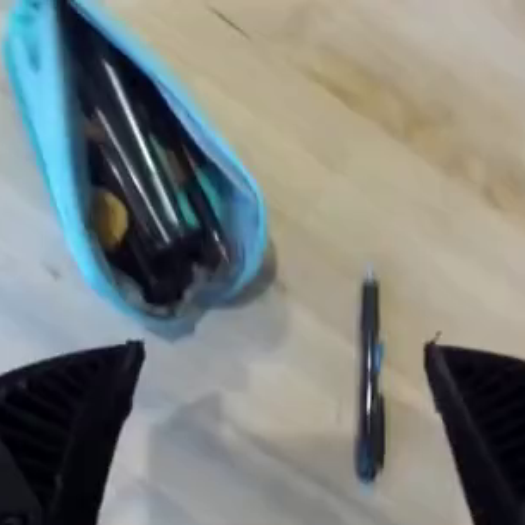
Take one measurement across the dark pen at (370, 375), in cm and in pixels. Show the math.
Physical span: about 13.5 cm
Edges: (370, 271), (370, 481)
Apparent span = 481 - 271 = 210 px
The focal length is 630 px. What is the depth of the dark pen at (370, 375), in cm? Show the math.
Depth = focal length * physical span / apparent span = 630 * 13.5 / 210 = 40.5 cm
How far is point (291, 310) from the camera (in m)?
0.41
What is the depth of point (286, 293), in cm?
41.4
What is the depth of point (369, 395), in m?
0.40
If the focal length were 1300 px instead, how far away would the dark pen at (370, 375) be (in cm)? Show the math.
Depth = focal length * physical span / apparent span = 1300 * 13.5 / 210 = 83.6 cm
